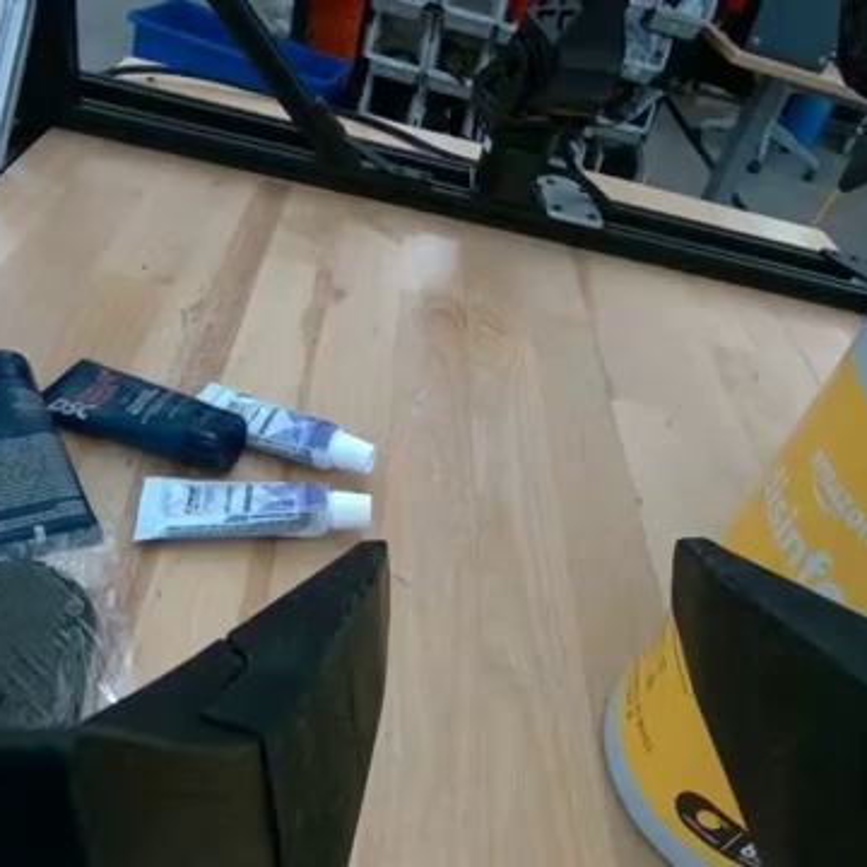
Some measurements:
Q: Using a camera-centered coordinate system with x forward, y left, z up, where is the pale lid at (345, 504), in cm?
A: (35.4, 5.0, -3.1)
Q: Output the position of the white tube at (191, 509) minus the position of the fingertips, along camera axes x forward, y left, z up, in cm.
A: (22.9, 12.5, -1.3)
